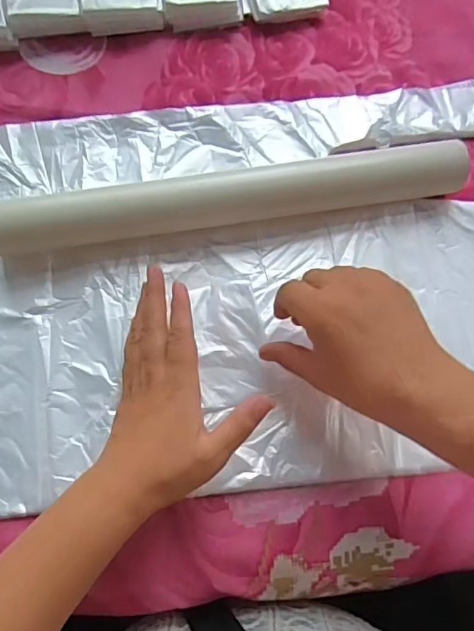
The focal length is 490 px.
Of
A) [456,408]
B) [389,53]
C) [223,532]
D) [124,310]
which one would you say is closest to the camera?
[456,408]

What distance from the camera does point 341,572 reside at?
0.337 meters

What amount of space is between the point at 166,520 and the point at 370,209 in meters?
0.282

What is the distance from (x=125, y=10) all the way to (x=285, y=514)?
16.42 inches

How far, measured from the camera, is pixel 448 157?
15.22 inches

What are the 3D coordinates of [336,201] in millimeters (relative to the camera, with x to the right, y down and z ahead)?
(78, -89, 401)

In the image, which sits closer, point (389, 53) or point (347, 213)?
point (347, 213)

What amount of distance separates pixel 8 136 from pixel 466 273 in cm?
37.7

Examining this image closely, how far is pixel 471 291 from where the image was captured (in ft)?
1.279

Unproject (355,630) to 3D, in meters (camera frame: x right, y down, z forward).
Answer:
(0.085, 0.226, 0.343)

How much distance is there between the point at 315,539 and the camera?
33.8cm

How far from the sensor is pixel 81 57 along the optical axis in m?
0.429

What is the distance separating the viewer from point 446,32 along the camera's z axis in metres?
0.457

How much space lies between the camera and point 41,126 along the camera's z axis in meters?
0.397

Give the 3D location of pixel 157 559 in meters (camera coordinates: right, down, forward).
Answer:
(-0.055, 0.168, 0.324)

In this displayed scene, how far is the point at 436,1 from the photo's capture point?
1.525 feet

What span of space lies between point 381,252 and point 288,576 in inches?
9.79

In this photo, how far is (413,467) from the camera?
34.8 centimetres

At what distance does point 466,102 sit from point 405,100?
0.175 ft

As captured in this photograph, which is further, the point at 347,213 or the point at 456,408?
the point at 347,213

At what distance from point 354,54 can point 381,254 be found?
0.604 feet

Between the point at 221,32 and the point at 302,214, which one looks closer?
the point at 302,214

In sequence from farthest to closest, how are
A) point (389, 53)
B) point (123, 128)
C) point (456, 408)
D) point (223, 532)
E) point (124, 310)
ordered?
point (389, 53) > point (123, 128) > point (124, 310) > point (223, 532) > point (456, 408)
